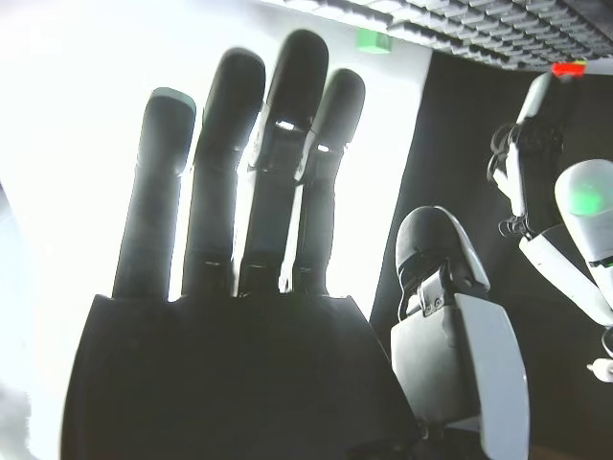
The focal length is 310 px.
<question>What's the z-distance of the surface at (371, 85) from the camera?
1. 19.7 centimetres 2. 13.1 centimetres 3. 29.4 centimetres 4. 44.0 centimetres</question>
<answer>4</answer>
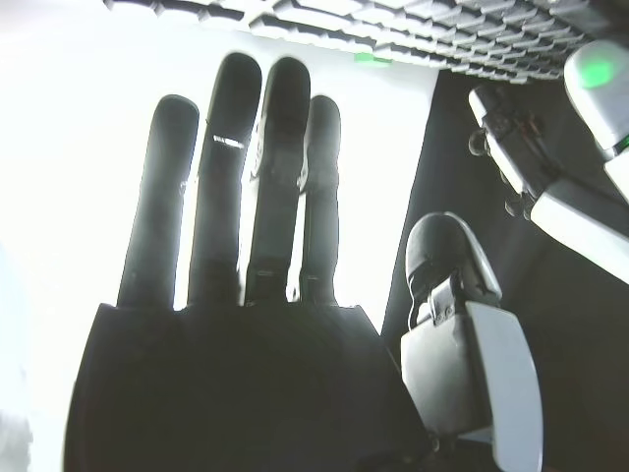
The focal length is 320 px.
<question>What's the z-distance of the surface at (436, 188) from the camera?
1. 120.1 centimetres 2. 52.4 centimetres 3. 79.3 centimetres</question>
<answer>2</answer>
